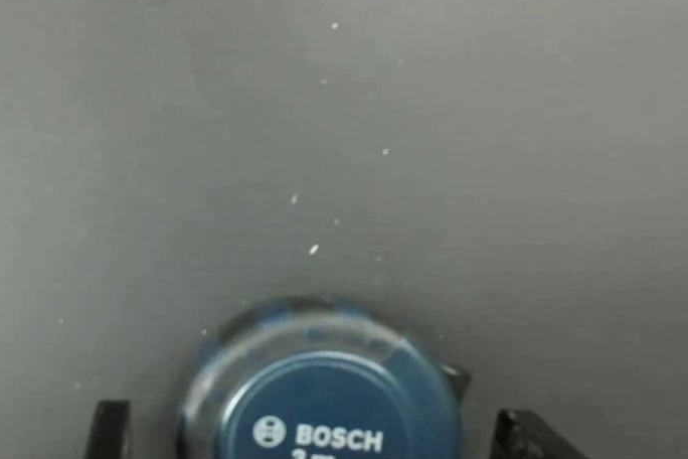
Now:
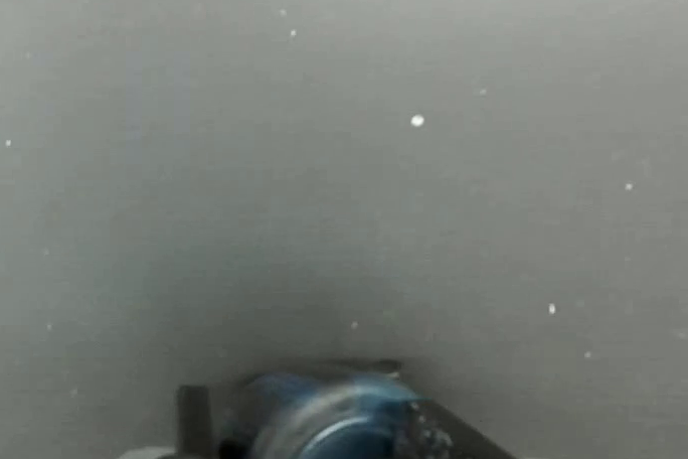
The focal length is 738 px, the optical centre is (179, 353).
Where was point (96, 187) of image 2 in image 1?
[479, 182]
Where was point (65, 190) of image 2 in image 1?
[448, 191]
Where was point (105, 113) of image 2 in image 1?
[482, 106]
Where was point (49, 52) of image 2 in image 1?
[421, 57]
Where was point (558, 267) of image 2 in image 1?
out of view
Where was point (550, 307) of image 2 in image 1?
out of view
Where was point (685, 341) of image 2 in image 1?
out of view
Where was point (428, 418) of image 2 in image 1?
on the gripper
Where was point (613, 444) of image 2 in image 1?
out of view
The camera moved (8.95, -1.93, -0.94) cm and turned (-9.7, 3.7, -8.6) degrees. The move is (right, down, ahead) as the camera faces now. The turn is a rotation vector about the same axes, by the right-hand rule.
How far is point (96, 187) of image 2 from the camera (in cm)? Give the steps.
Match in image 1: (479, 182)
Lens distortion: small
Corrected for the turn = (479, 182) rotated by (9.7, -3.7, 8.6) degrees = (470, 96)
Parallax in x = 470 - 96 = 374 px
Pixels from centre = 470 - 179 = 291 px
Depth = (focal length × move right - pixels from centre × move ahead) / parallax = (738 × 8.95 - 291 × (-0.94)) / 374 = (6605.1 - (-273.54)) / 374 = 6878.64 / 374 = 18.4 cm
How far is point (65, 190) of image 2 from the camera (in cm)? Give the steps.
Match in image 1: (448, 191)
Lens distortion: small
Corrected for the turn = (448, 191) rotated by (9.7, -3.7, 8.6) degrees = (438, 100)
Parallax in x = 438 - 65 = 373 px
Pixels from centre = 438 - 179 = 259 px
Depth = (focal length × move right - pixels from centre × move ahead) / parallax = (738 × 8.95 - 259 × (-0.94)) / 373 = (6605.1 - (-243.46)) / 373 = 6848.56 / 373 = 18.4 cm
